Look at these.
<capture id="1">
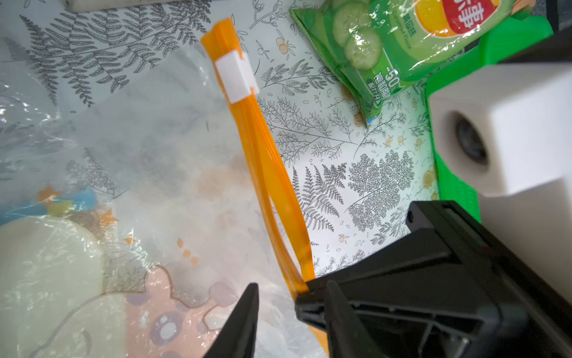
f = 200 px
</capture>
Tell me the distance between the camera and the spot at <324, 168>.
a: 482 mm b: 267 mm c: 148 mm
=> b
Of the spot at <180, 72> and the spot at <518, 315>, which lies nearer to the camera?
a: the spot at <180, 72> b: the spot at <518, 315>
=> b
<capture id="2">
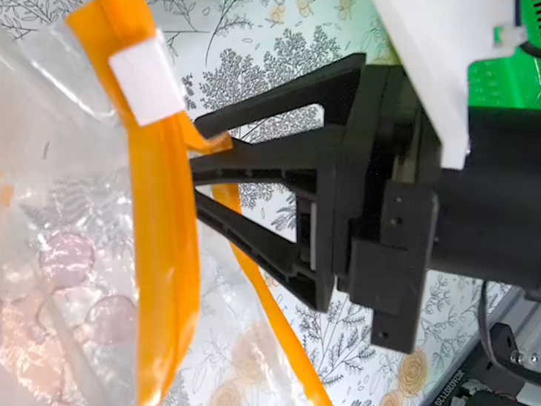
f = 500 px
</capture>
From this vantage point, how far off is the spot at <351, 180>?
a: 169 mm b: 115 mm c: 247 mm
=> a
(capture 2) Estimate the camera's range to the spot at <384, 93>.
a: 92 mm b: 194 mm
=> b
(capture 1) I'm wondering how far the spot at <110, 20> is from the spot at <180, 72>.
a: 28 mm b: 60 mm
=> b
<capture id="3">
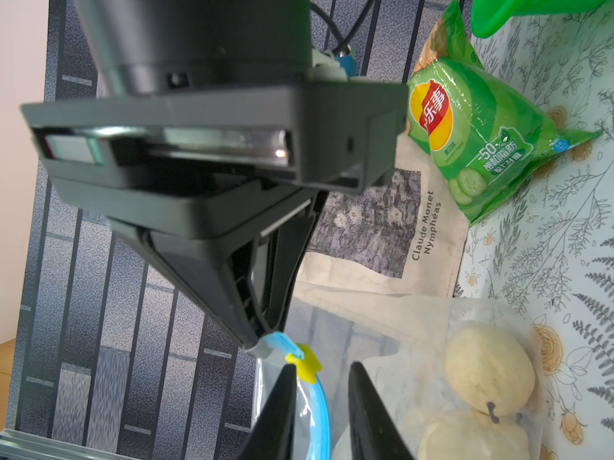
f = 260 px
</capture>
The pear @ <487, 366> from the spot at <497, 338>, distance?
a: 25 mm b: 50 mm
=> a
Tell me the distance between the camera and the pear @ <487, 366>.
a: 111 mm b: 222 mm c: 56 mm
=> b
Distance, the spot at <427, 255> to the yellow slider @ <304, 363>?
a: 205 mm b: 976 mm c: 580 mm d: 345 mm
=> d
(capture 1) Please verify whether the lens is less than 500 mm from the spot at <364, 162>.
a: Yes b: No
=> a
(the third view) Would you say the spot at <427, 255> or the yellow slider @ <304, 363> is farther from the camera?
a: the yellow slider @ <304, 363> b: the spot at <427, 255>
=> b
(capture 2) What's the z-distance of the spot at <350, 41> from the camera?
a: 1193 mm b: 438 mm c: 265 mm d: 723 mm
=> b
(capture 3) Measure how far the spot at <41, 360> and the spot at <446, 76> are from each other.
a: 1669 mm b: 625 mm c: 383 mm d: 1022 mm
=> d
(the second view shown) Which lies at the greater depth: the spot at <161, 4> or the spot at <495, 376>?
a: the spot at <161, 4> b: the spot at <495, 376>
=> b
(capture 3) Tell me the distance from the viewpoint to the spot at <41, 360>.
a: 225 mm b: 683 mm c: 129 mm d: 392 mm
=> b
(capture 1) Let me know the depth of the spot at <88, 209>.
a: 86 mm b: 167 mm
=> b
